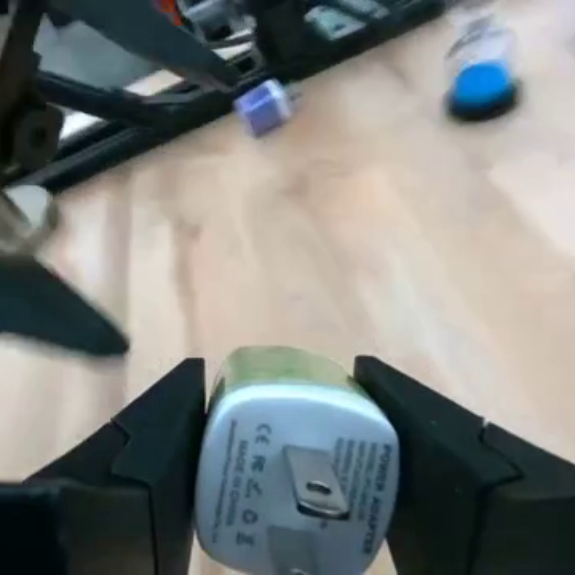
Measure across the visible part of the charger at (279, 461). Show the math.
Real size: about 2.9 cm
Opposite edges: (201, 449), (396, 481)
Apparent size = sqrt((396 - 201)^2 + (481 - 449)^2) = 198 px
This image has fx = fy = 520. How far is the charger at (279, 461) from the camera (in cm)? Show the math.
Distance from the camera = focal length * real size / apparent size = 520 * 2.9 / 198 = 7.6 cm
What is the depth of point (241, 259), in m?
0.33
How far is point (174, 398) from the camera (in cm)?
8.4
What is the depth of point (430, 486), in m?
0.07
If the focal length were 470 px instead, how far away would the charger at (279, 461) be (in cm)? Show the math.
Distance from the camera = focal length * real size / apparent size = 470 * 2.9 / 198 = 6.9 cm
